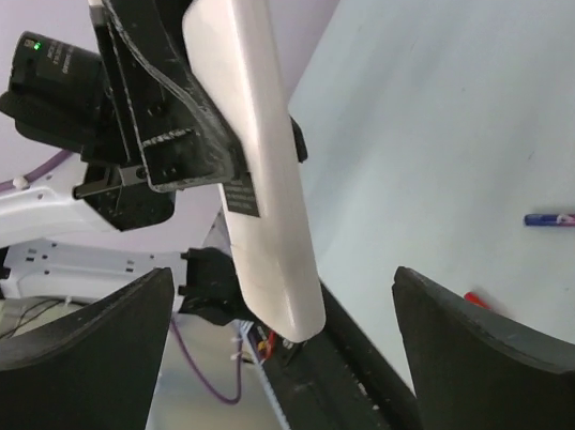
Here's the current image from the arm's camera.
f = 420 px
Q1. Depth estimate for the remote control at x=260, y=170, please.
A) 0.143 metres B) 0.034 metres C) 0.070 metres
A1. A

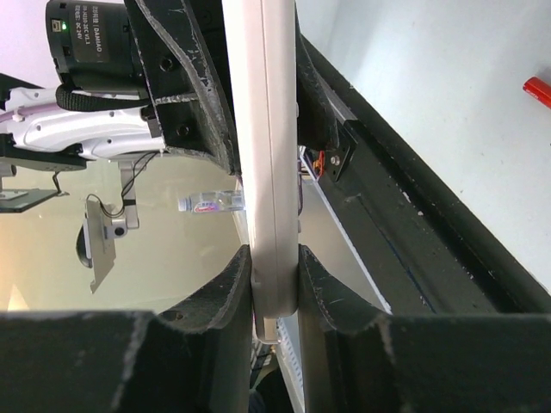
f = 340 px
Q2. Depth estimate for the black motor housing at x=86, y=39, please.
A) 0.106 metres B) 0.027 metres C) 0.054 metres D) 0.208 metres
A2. D

